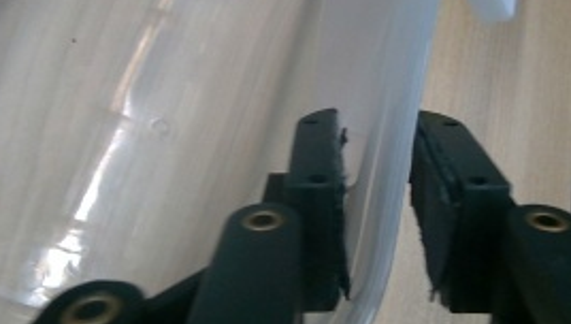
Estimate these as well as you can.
Q: What depth would a depth sensor at the camera report for the spot at pixel (50, 265), in centimeters? Number only.
A: 17.0
Q: What distance separates the spot at pixel (307, 173) from the spot at pixel (50, 265), in centimeters? Number only.
A: 12.8
Q: Calculate the distance from the spot at pixel (103, 148) to the spot at pixel (248, 139). (Unit: centimeters) Number only.
A: 5.4
Q: Looking at this photo, what's the depth of the spot at pixel (248, 139), in centimeters? Number only.
A: 18.5
Q: Farther one, the spot at pixel (103, 148) or the spot at pixel (559, 267)?
A: spot at pixel (103, 148)
Q: Could you estimate how far the spot at pixel (307, 173) is from the camera, in centimeters? Number only.
A: 7.9
Q: How far is the spot at pixel (295, 227) from where the picture was taken, in centimeters? Number only.
A: 7.1
